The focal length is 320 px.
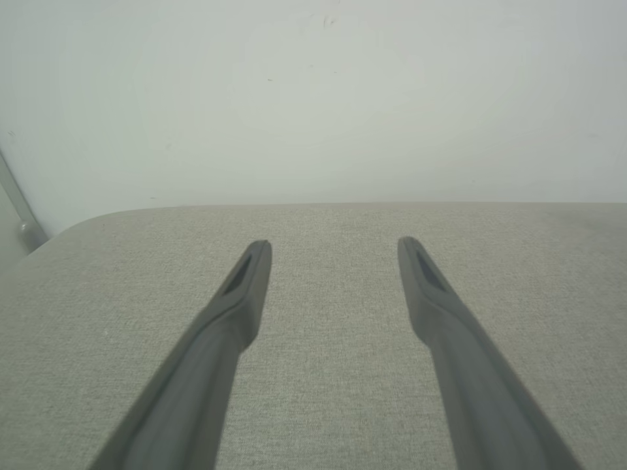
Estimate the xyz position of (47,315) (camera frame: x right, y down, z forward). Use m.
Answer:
(-0.250, 0.076, 0.323)

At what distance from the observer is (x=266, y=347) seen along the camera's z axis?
0.27 m

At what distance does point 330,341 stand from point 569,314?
8.57 inches

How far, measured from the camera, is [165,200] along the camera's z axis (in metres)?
0.72

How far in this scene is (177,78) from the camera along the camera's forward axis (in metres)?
0.59

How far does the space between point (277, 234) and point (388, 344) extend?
214mm

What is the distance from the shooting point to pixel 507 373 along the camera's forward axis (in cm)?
5.9

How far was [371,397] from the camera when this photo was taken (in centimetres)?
22.2

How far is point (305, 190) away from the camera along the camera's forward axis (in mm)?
687

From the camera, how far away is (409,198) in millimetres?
682

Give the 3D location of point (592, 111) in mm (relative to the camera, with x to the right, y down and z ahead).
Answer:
(559, -248, 562)

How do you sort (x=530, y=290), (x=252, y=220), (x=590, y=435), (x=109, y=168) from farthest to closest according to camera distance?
(x=109, y=168) > (x=252, y=220) > (x=530, y=290) > (x=590, y=435)

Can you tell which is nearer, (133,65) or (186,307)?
(186,307)

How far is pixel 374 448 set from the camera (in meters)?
0.20

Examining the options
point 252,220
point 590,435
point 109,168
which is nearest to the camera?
point 590,435

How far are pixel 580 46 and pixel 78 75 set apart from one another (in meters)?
0.92

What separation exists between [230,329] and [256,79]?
592 millimetres

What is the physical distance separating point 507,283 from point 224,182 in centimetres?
56.6

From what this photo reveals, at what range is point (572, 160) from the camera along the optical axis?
0.62 metres

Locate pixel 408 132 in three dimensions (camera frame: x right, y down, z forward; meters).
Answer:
(0.187, -0.203, 0.608)

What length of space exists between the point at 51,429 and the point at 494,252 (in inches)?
16.50

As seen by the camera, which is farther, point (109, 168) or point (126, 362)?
point (109, 168)

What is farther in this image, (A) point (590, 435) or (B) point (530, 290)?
(B) point (530, 290)
